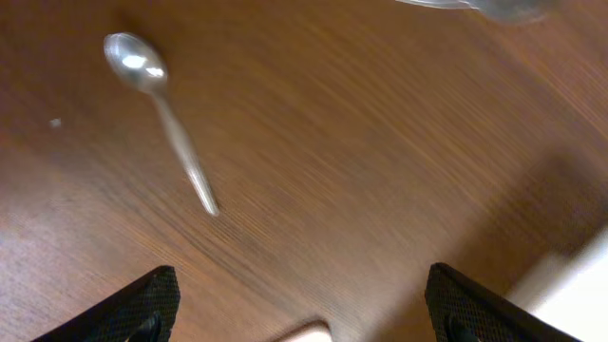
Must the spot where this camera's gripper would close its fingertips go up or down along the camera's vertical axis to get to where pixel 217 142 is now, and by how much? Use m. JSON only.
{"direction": "up", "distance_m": 0.056}

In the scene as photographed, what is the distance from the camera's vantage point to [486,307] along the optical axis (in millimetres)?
66

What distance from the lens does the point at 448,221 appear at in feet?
0.808

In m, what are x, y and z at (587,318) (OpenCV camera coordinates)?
(0.236, 0.123, 0.256)

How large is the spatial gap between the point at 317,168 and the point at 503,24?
0.174m

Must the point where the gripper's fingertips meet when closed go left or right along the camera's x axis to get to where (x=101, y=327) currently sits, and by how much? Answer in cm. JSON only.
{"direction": "left", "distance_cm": 4.0}

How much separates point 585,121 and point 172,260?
342 millimetres

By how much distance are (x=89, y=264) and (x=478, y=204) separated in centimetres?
31.7

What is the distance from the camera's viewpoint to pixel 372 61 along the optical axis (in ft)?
0.748

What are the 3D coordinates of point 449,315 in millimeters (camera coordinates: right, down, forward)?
(39, 39, 82)

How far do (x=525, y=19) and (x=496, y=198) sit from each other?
135 millimetres

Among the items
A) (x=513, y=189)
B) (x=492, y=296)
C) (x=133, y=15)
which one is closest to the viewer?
(x=492, y=296)

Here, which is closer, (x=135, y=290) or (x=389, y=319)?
(x=135, y=290)

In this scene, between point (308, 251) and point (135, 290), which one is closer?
point (135, 290)

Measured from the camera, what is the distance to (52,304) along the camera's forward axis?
0.828 ft

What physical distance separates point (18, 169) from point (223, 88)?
172 mm

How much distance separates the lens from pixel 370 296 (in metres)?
0.255

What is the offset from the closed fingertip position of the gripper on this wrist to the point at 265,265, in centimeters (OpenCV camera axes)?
(-3.1, 4.2, 15.5)

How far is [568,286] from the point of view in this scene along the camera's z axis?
25.3cm

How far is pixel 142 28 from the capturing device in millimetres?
223

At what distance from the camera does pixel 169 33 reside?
0.734 ft

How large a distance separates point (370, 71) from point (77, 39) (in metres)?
0.216

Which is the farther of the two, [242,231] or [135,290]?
[242,231]

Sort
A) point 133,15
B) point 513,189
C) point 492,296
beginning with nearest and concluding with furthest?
point 492,296 < point 133,15 < point 513,189

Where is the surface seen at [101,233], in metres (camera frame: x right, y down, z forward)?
(-0.163, 0.049, 0.244)

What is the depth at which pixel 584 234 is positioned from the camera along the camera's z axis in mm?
248

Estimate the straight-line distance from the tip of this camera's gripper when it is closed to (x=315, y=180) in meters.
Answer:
0.148
